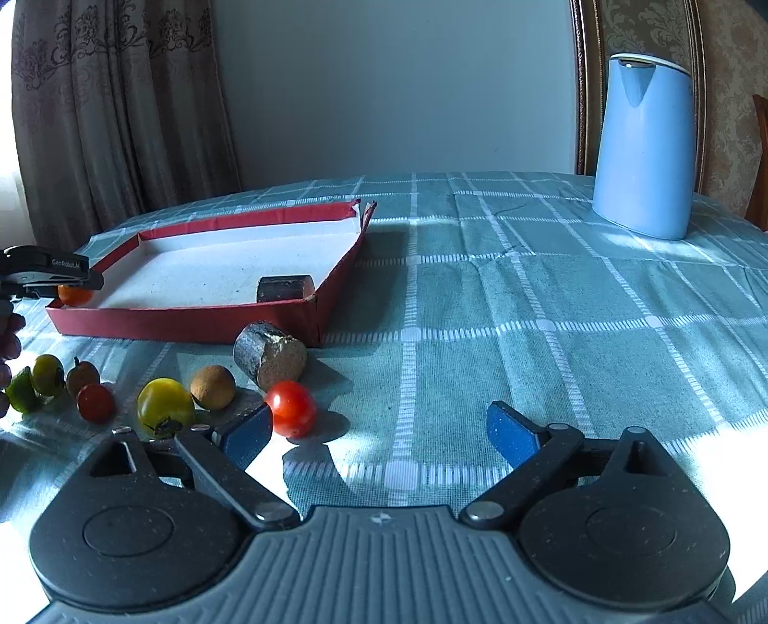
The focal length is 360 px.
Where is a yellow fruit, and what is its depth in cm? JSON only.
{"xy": [163, 403], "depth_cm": 15.6}
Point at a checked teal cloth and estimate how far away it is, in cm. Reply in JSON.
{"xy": [489, 287], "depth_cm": 26.0}
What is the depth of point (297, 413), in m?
0.154
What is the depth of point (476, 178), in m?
0.559
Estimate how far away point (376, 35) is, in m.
0.857
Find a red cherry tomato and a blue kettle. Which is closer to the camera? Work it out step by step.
Red cherry tomato: at (292, 403), depth ≈ 15.5 cm
Blue kettle: at (646, 159), depth ≈ 30.4 cm
Comparison: 15.5 < 30.4
Answer: red cherry tomato
